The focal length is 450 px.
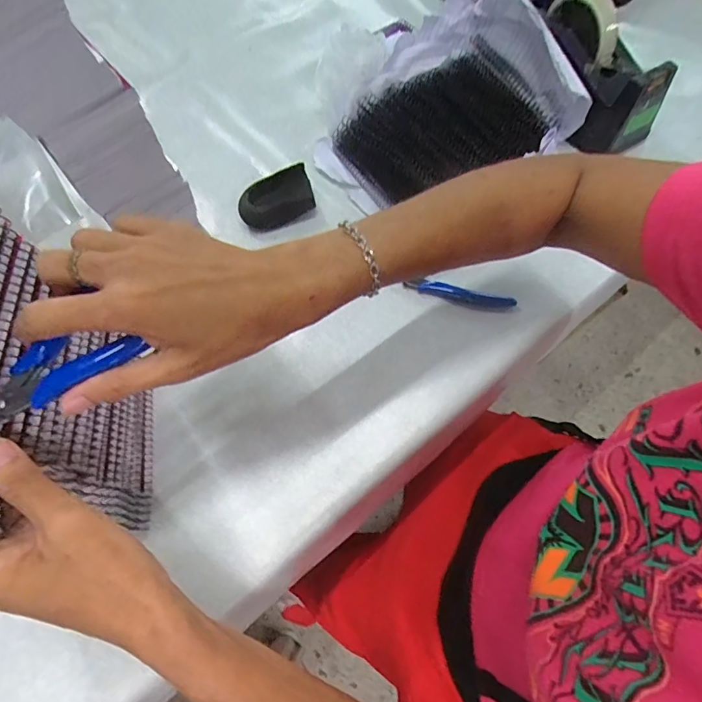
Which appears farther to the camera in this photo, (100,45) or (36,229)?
(100,45)

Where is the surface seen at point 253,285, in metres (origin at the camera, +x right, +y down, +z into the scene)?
(-0.053, -0.035, 0.241)

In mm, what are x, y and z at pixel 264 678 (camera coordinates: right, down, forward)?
(-49, 184, 250)

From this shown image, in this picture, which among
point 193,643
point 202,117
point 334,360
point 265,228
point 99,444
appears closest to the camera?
point 193,643

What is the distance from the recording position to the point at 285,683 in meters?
0.258

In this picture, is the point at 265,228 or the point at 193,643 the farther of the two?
the point at 265,228

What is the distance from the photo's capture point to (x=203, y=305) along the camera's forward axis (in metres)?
0.235

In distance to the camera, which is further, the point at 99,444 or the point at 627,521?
the point at 99,444

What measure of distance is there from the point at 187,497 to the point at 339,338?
0.656 ft

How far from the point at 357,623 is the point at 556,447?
1.067ft

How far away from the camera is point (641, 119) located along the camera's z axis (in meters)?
0.486

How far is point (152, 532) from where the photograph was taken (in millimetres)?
378

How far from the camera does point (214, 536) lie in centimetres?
37.3

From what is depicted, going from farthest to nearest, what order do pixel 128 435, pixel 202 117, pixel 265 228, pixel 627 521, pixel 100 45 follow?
pixel 100 45 → pixel 202 117 → pixel 265 228 → pixel 128 435 → pixel 627 521

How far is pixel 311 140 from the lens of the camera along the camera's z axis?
570 mm

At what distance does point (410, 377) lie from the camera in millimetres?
426

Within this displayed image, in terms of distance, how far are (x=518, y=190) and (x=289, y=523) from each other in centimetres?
31.0

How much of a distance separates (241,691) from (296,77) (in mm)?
686

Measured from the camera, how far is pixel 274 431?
41.1 centimetres

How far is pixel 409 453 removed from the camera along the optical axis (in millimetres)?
398

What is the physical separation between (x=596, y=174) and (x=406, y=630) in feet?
1.571

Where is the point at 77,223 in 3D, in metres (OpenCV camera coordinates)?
(-0.323, -0.151, 0.528)

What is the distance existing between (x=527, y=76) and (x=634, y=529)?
51.6cm
